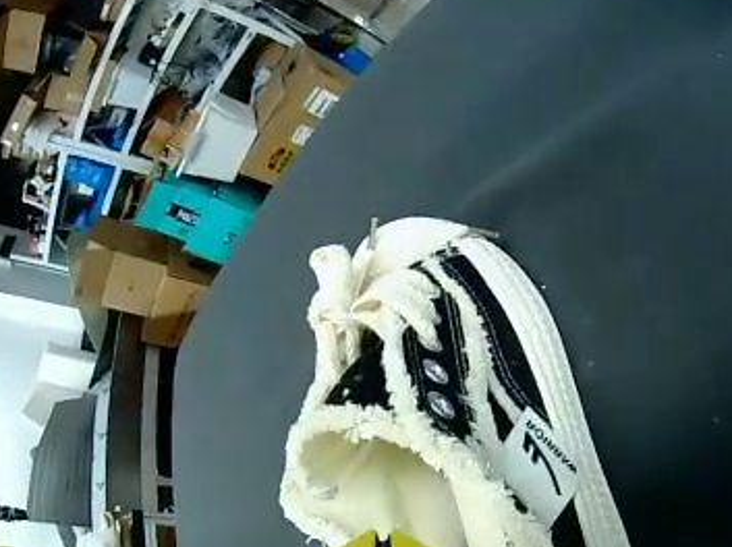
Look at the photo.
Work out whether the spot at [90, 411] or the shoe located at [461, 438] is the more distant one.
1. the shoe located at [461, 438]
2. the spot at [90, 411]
2
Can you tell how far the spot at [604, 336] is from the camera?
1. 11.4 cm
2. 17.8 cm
2
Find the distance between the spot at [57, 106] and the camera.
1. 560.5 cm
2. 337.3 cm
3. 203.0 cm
3
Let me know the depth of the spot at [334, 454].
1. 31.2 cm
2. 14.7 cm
2
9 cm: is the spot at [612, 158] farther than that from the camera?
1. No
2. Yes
2
